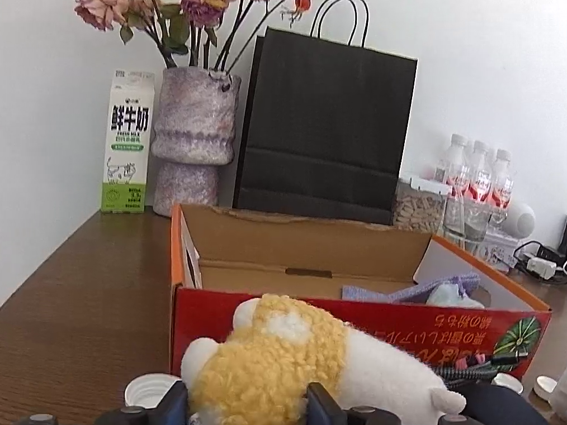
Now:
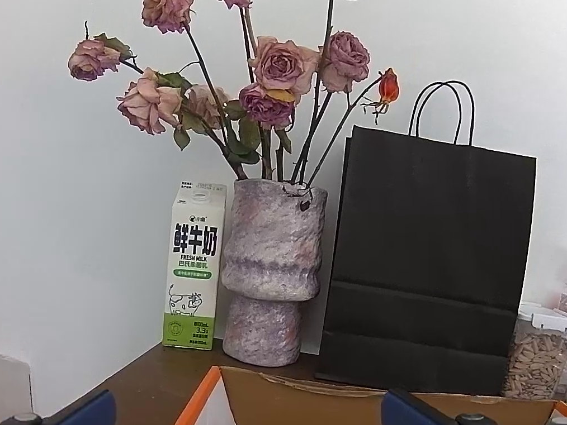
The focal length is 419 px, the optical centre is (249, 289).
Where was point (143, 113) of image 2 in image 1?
[101, 13]
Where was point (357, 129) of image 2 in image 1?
[269, 30]
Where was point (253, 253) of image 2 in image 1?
[182, 126]
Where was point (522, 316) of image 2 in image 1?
[402, 180]
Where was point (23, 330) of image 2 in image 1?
out of view
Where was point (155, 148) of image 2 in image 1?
[85, 44]
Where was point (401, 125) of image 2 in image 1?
[306, 29]
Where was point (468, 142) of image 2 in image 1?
[361, 44]
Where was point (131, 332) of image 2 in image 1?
[63, 209]
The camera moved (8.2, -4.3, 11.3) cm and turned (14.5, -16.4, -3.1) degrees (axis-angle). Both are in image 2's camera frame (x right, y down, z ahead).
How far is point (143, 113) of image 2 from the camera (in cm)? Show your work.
Same point in image 1: (101, 13)
Lens distortion: too large to triangulate
Estimated depth ≈ 42.1 cm
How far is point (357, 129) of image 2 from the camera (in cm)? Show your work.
Same point in image 1: (269, 30)
Lens distortion: too large to triangulate
Estimated depth ≈ 49.7 cm
